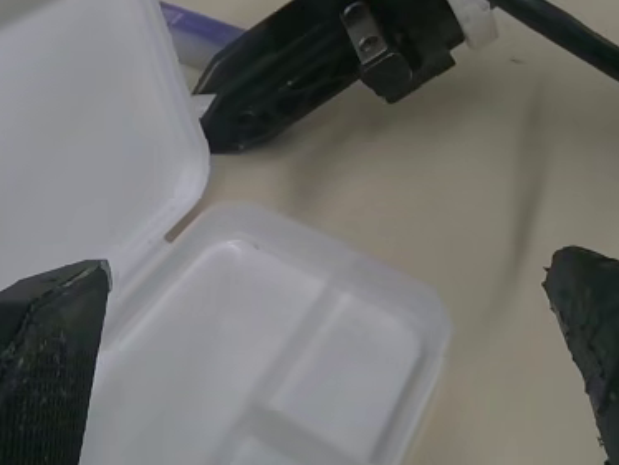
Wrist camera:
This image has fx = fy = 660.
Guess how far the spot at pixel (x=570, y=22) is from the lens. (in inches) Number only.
5.9

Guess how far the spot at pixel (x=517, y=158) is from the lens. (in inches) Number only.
10.6

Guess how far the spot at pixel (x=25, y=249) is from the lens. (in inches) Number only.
6.3

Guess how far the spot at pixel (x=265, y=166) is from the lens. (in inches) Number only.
9.7

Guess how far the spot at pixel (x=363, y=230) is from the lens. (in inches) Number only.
9.0

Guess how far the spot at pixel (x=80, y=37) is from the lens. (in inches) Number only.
6.5

